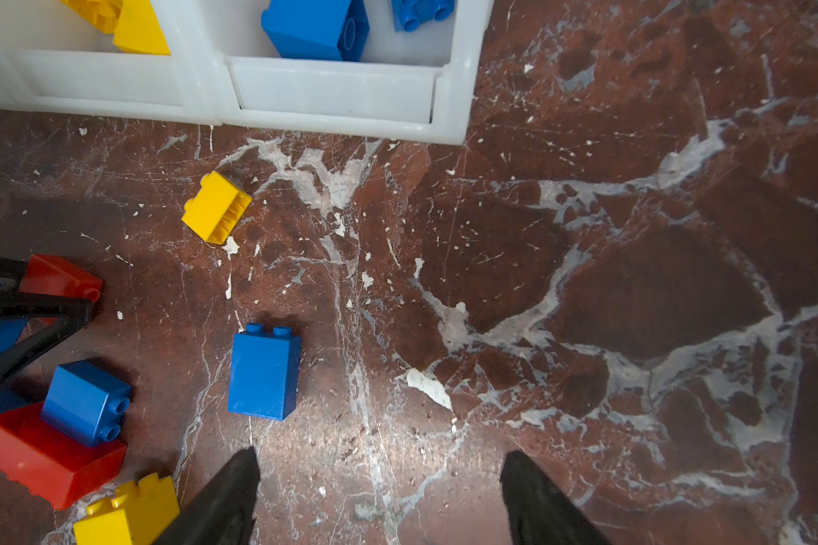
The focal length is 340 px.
Input: Suppose the lens faces north horizontally: is the yellow brick near (x=216, y=207) more to the east or west of the image centre?
[A] east
[B] west
Output: [B]
Input: One statement says the yellow brick near (x=216, y=207) is right of the image centre; another says it is left. Which should be rejected, the second or the first?
[A] the first
[B] the second
Output: [A]
